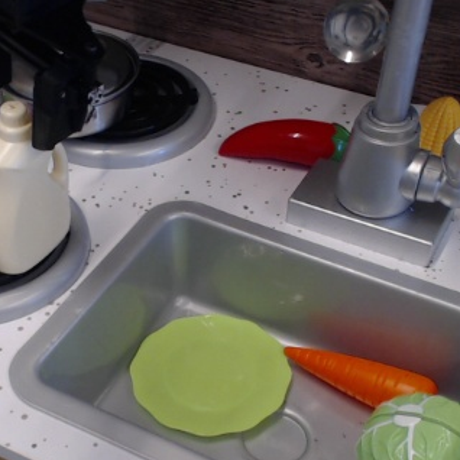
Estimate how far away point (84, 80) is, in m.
0.397
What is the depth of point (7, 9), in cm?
38.9
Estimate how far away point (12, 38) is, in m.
0.412
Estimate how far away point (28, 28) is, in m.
0.390
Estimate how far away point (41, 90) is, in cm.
40.4
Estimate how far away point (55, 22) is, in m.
0.394
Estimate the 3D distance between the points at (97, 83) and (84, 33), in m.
0.022
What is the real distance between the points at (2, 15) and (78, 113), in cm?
6.4
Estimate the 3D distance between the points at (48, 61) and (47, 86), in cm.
1.5
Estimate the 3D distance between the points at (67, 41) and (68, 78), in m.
0.017
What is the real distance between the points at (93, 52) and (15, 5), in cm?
3.9
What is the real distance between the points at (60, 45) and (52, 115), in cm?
3.5
